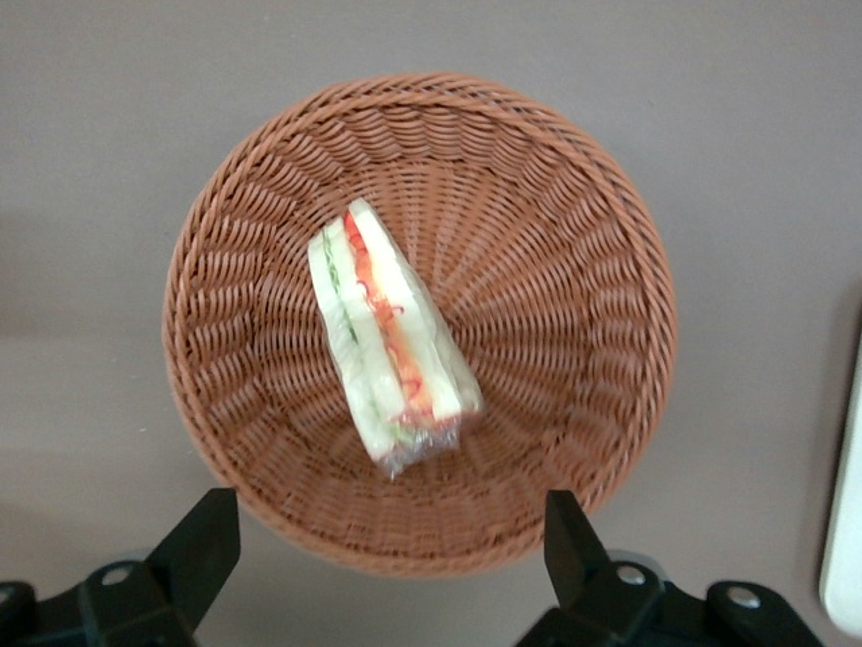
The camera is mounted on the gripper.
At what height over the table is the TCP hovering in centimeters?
19.4

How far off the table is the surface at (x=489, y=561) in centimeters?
5.6

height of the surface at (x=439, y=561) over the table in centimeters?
5.4

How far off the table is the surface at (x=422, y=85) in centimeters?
5.7

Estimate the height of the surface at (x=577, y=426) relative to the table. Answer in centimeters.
2.6

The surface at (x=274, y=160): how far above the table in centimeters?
4.8

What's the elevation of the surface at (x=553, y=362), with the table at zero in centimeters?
1.5

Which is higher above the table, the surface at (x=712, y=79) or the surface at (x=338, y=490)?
surface at (x=338, y=490)

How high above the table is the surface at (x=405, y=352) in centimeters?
11.0

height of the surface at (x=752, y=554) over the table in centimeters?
0.0

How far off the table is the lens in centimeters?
34.5

